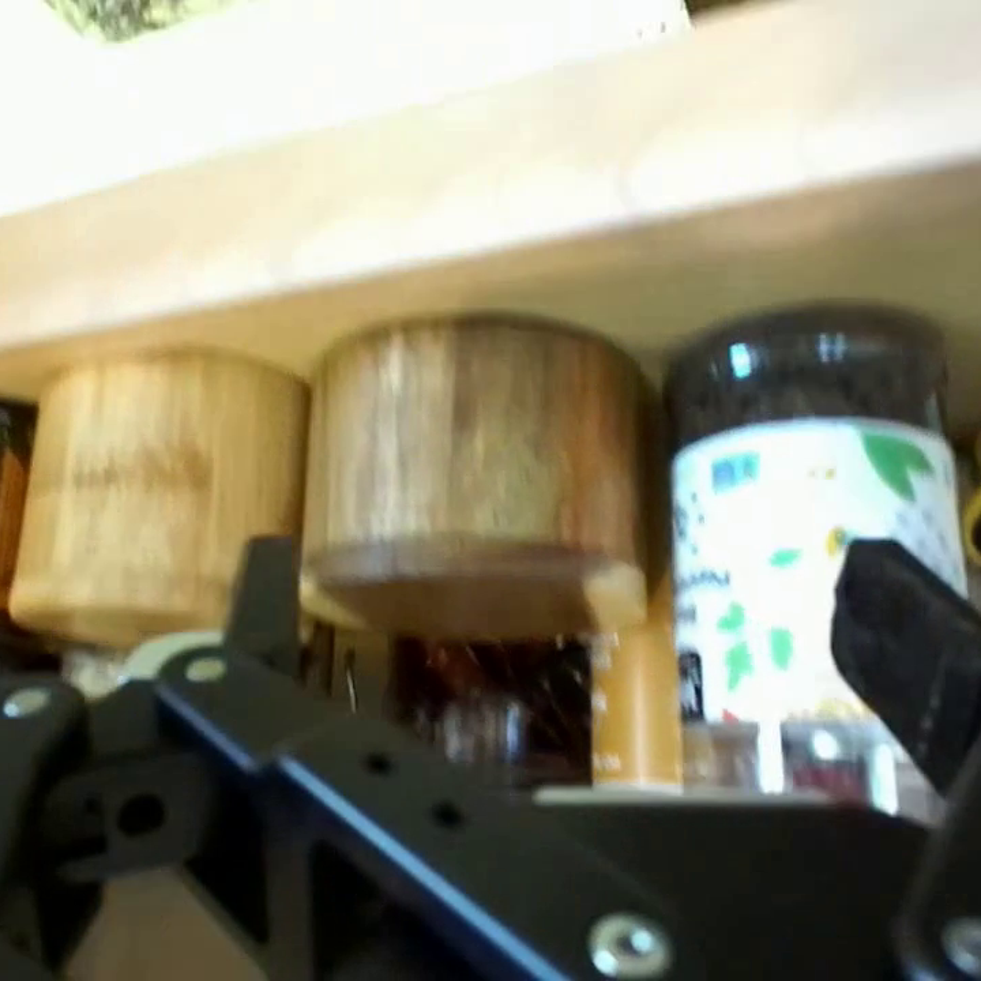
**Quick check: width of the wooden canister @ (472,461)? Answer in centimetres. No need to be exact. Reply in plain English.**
The estimated width of the wooden canister @ (472,461) is 9 cm.

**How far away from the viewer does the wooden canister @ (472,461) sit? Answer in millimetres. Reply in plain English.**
The wooden canister @ (472,461) sits 237 mm from the camera.

